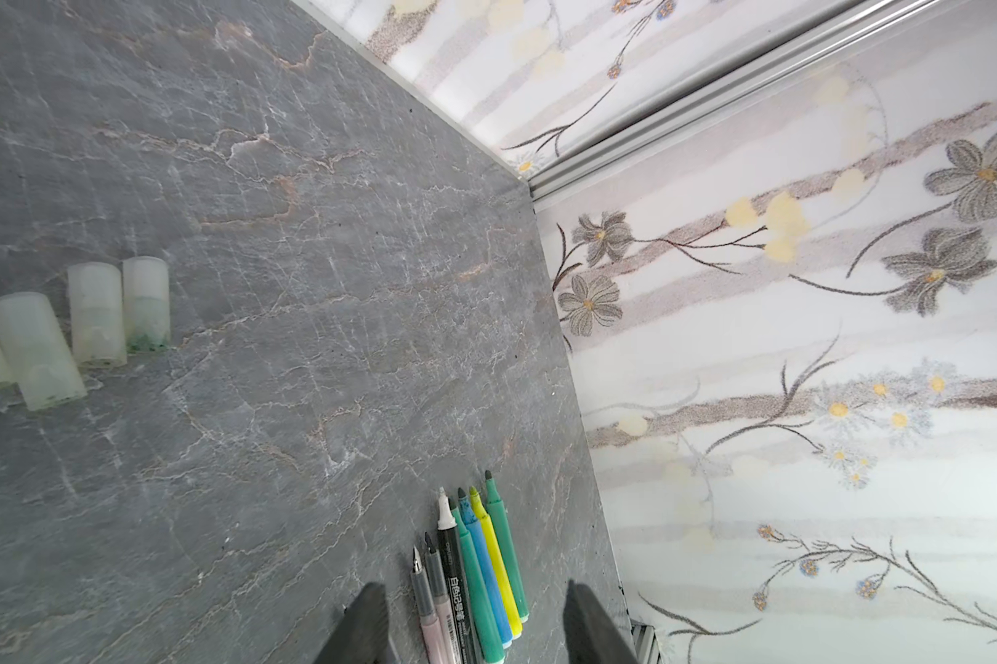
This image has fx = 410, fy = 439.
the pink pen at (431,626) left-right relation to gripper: left
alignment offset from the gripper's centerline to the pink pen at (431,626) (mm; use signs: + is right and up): [-29, -172]
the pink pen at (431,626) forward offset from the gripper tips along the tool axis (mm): 106
